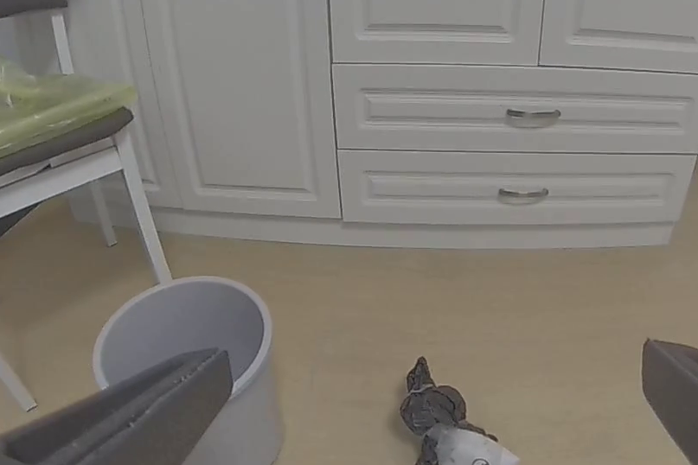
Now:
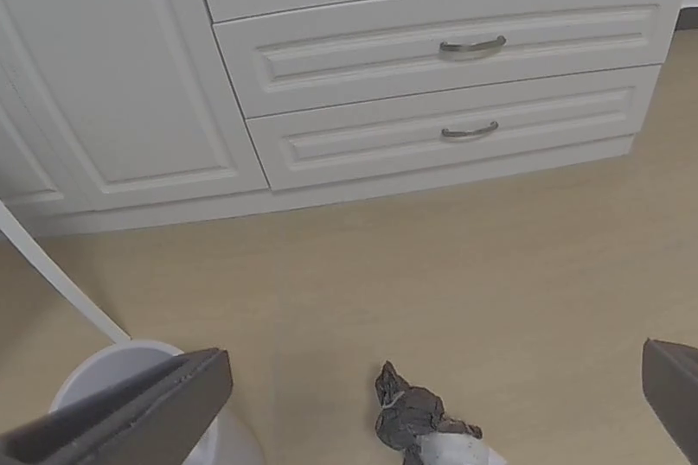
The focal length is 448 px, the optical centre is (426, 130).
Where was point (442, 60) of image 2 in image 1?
[507, 124]
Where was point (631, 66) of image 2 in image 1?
[669, 154]
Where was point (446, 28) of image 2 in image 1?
[513, 98]
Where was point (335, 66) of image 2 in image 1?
[420, 115]
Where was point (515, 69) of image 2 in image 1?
[566, 142]
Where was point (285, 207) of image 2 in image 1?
[350, 242]
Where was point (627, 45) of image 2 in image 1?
[665, 133]
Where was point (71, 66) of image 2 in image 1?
[209, 76]
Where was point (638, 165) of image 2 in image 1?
[676, 255]
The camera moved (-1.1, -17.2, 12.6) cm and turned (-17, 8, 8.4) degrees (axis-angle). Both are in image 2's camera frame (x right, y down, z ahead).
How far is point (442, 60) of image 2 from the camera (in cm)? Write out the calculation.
In image 1: (507, 124)
Lens distortion: small
Corrected for the turn = (507, 124) rotated by (17, -8, -8.4) degrees = (434, -20)
Shift in y = -20 − 60 = -80 px
Pixels from centre = -20 − 130 = -150 px
Depth = (focal length × move down − pixels from centre × move ahead) / shift = (448 × (-17.2) − (-150) × 12.6) / (-80) = (-7705.6 − (-1890)) / (-80) = -5815.6 / (-80) = 72.7 cm
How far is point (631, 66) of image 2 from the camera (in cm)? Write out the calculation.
In image 1: (669, 154)
Lens distortion: too large to triangulate
Depth ≈ 82.0 cm
